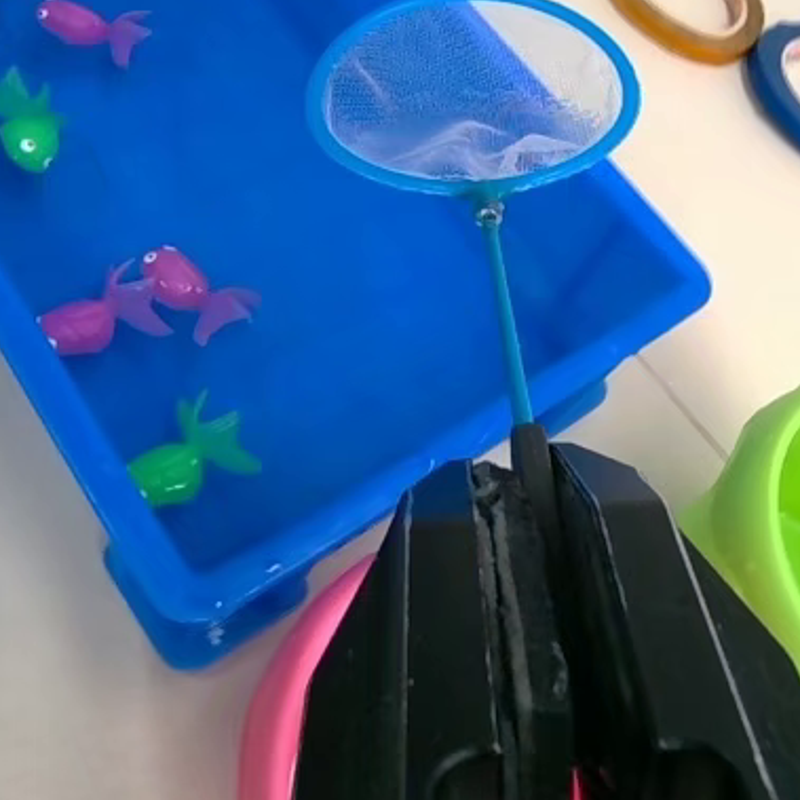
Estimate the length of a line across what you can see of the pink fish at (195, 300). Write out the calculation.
True span ≈ 3.2 cm
Edge pixels: (143, 271), (231, 321)
Span in pixels = √((231 − 143)² + (321 − 271)²) = 101 px
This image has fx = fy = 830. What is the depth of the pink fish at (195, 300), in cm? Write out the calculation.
Depth = focal length × true span / span in pixels = 830 × 3.2 / 101 = 26.3 cm
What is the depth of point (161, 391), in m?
0.26
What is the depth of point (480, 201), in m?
0.18
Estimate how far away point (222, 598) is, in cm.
18.3
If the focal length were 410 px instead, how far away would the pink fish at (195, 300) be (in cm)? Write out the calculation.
Depth = focal length × true span / span in pixels = 410 × 3.2 / 101 = 13.0 cm
